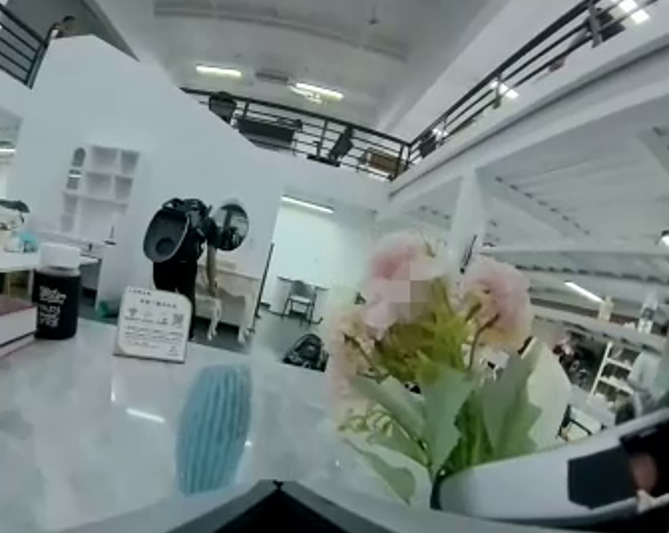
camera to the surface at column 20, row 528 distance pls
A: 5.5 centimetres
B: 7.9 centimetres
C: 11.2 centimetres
B
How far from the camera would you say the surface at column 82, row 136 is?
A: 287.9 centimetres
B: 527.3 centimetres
A
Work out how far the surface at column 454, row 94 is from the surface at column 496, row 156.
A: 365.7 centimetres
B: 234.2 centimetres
A
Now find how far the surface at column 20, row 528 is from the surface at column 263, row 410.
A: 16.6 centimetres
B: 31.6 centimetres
B
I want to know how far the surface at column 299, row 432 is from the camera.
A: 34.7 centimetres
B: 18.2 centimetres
A
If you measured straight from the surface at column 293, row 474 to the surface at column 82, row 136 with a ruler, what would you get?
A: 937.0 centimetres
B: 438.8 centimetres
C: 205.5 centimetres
B
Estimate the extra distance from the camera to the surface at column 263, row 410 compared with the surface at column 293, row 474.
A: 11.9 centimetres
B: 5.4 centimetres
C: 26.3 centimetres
A
